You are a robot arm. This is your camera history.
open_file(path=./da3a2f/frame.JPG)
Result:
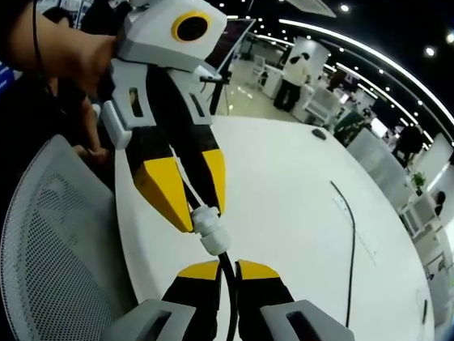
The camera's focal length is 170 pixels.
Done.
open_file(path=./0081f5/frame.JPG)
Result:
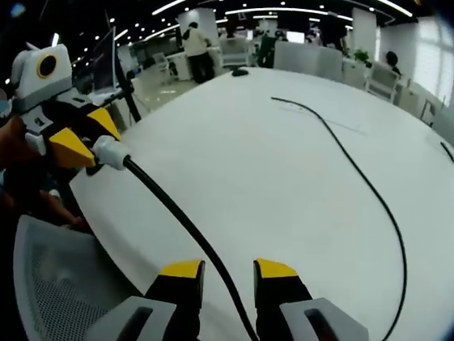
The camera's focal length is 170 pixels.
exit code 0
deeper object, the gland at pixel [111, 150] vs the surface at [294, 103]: the surface at [294, 103]
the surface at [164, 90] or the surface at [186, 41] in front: the surface at [186, 41]
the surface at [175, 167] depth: 0.35m
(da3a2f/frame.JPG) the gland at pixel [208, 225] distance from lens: 0.10m
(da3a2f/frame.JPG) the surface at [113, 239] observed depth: 0.22m
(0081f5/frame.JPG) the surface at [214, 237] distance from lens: 0.23m
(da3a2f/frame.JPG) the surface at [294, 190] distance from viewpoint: 0.45m
